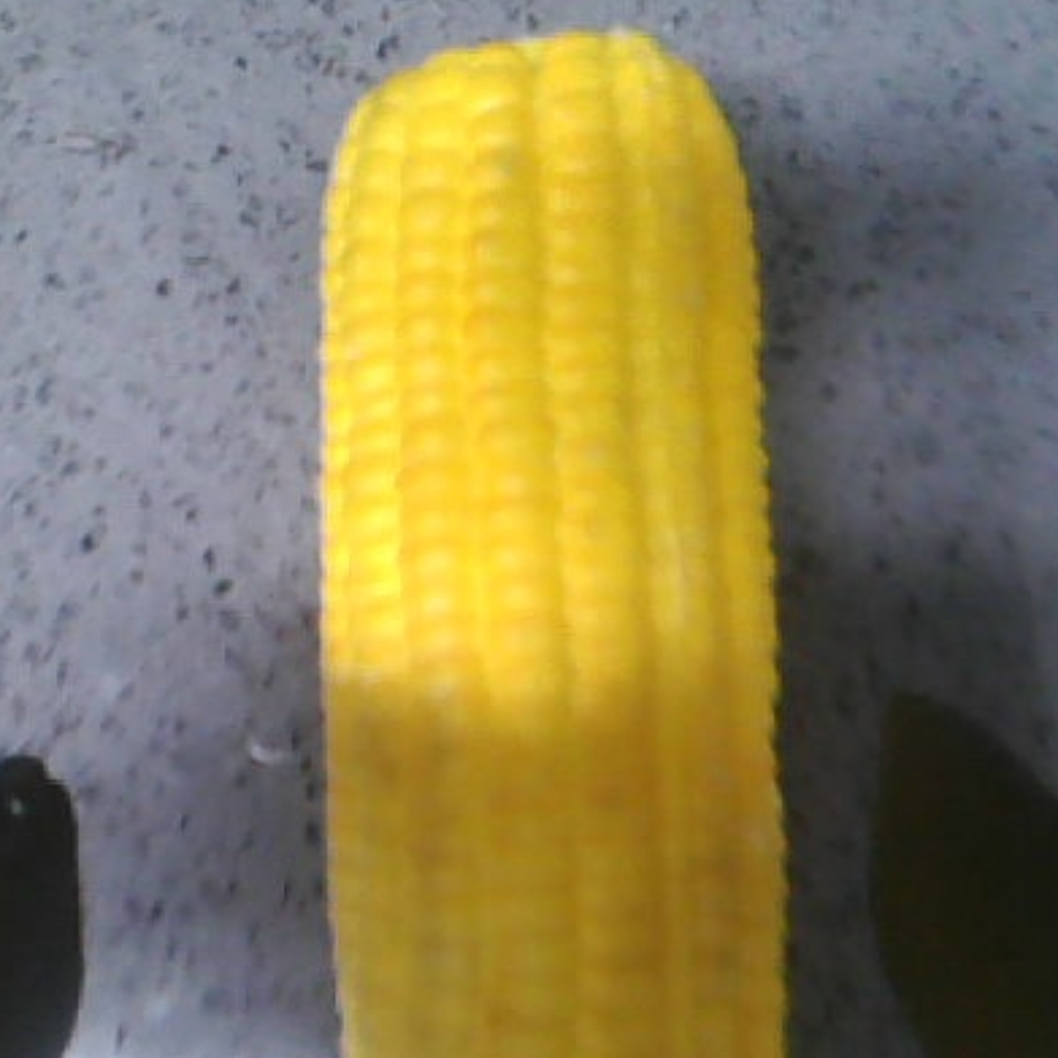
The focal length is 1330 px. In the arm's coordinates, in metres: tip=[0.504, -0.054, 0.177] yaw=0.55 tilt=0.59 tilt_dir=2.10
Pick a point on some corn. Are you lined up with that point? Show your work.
Corn: pixel (553, 596)
Spot straight below the gripper: (491, 841)
Gap right in the image ≈ 0.007 m
Gap up in the image ≈ 0.023 m
Image right, in the arm's axes = (cos(yaw), sin(yaw)) = (cos(0.55), sin(0.55)) = (0.853, 0.523)
Image up, in the arm's axes = (-sin(yaw), cos(yaw)) = (-0.523, 0.853)
Move = gap right × image right + gap up × image up = 0.007 × (0.853, 0.523) + 0.023 × (-0.523, 0.853) = (-0.006, 0.023) m
New position = tip + move = (0.504, -0.054) + (-0.006, 0.023) = (0.498, -0.031) m
Distance to move = √((-0.006)² + 0.023²) = 0.024 m
Lined up (within 0.02 m)? 0.024 ≥ 0.02, so no
